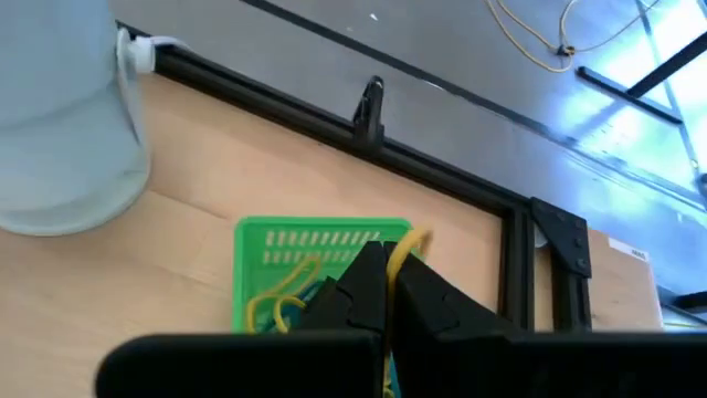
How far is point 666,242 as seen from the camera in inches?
65.21

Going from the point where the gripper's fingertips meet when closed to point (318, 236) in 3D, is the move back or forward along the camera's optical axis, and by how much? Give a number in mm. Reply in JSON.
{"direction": "forward", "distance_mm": 122}

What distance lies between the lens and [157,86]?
0.296 m

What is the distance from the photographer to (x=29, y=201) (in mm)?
181

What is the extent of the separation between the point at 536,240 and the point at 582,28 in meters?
2.691

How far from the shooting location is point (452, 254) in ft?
1.002

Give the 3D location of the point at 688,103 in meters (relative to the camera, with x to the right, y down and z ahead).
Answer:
(2.101, -0.590, 2.228)

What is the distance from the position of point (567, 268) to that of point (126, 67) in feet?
1.145

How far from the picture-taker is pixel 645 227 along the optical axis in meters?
1.661

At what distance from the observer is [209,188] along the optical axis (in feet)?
0.885

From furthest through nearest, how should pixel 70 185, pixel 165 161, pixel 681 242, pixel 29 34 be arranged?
pixel 681 242 → pixel 165 161 → pixel 70 185 → pixel 29 34

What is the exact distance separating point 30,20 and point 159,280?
15.6 cm

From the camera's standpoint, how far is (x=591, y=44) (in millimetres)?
2269

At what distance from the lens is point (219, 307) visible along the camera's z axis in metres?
0.234

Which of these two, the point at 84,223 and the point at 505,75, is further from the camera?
the point at 505,75

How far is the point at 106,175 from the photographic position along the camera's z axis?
19.9 centimetres

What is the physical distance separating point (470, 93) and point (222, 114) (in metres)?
1.614

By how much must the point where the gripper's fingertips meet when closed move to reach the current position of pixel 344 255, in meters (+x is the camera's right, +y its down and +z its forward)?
(-0.017, 0.023, 0.149)

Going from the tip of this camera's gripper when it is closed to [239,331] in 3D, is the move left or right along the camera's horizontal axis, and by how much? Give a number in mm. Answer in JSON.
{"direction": "left", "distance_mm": 68}

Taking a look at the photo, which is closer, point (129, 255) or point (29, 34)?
point (29, 34)

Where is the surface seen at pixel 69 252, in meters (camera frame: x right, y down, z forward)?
(-0.178, 0.034, 0.223)

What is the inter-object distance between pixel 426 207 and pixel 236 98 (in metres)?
0.189

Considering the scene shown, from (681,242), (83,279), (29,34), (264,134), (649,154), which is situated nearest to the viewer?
(29,34)

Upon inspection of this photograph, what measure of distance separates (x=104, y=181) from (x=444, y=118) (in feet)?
4.971

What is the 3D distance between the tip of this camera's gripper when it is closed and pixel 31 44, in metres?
0.154

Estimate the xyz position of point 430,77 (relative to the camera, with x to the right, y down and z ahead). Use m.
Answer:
(0.362, -0.558, 1.670)
